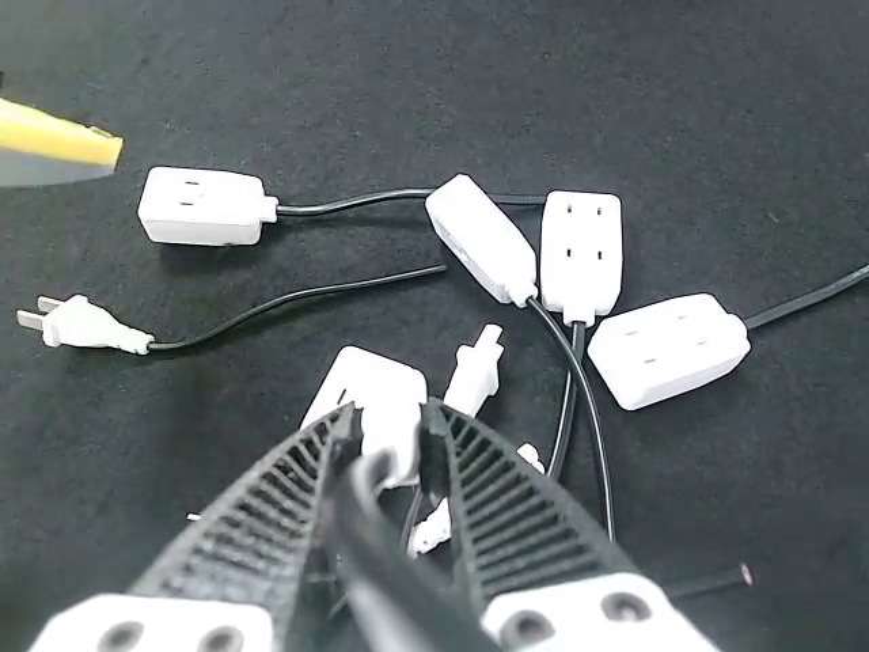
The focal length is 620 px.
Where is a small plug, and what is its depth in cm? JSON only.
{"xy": [74, 322], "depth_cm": 24.3}
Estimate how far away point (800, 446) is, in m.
0.208
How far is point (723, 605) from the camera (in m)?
0.187
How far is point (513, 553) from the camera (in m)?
0.090
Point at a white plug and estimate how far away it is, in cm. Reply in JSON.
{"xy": [656, 352], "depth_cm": 20.8}
